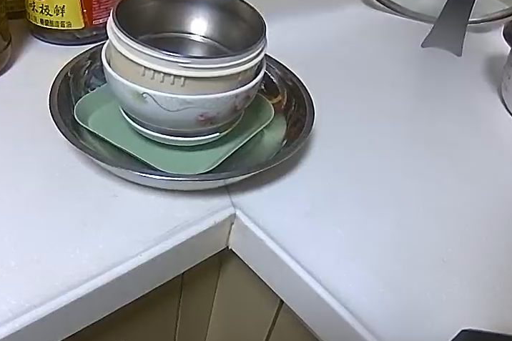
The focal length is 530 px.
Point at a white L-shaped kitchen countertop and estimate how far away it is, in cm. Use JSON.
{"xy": [375, 172], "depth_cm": 41.8}
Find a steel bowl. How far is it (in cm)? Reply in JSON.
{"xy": [187, 19], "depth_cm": 39.5}
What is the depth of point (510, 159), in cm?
45.7
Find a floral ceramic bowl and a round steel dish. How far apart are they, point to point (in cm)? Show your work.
Floral ceramic bowl: at (181, 102), depth ~ 34.8 cm
Round steel dish: at (287, 108), depth ~ 42.3 cm
Difference across the image ~ 8.7 cm
Depth difference = 42.3 - 34.8 = 7.5 cm
Distance = sqrt(difference across the image**2 + depth difference**2) = sqrt(8.7**2 + 7.5**2) = 11.5 cm
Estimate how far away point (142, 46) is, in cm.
32.9
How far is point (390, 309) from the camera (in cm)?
32.6
